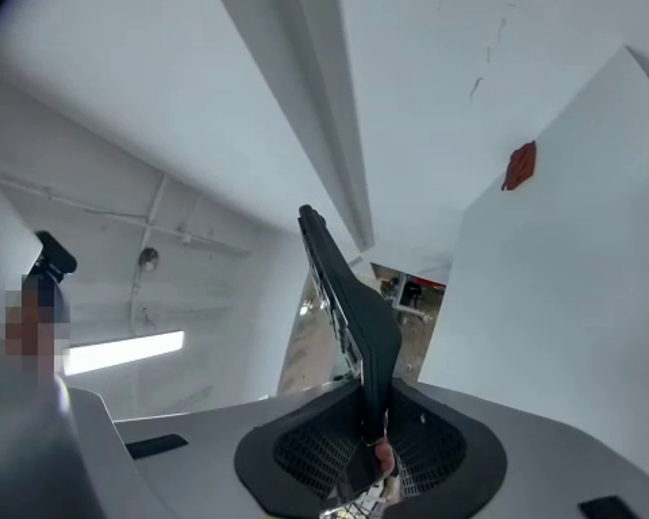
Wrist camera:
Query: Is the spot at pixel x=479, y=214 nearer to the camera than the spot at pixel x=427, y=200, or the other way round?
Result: the spot at pixel x=479, y=214
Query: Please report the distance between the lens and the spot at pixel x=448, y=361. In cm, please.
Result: 55.6 cm
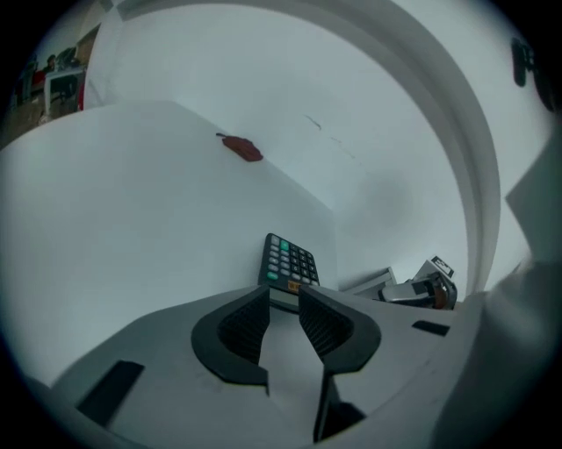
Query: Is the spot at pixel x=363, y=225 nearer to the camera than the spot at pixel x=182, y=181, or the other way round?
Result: the spot at pixel x=182, y=181
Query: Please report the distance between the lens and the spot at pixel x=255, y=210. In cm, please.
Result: 28.1 cm
